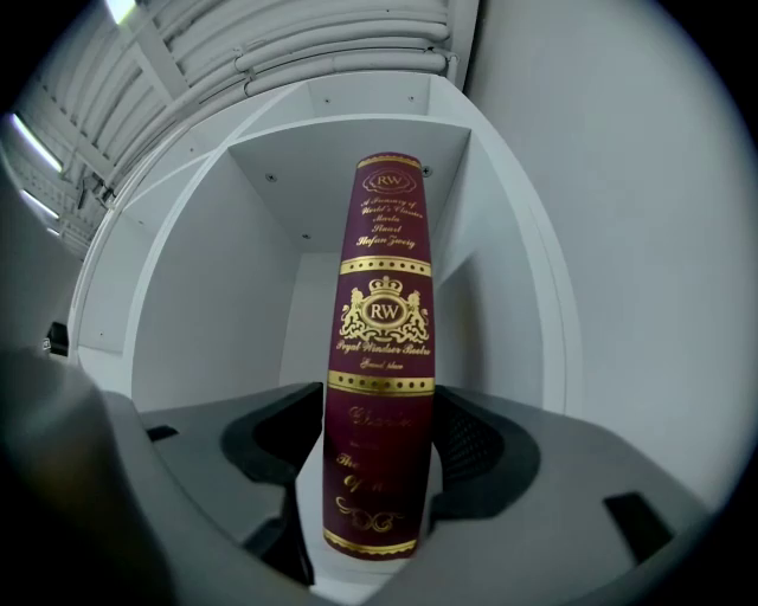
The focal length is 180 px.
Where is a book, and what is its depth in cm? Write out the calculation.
Pixel: (385, 354)
Opposite edges: (330, 354), (434, 360)
Span in pixels = sqrt((434 - 330)^2 + (360 - 354)^2) = 104 px
Actual span: about 4.4 cm
Depth = focal length * actual span / span in pixels = 180 * 4.4 / 104 = 7.6 cm
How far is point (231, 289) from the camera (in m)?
0.18
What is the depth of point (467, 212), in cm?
14.5
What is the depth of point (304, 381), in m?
0.28
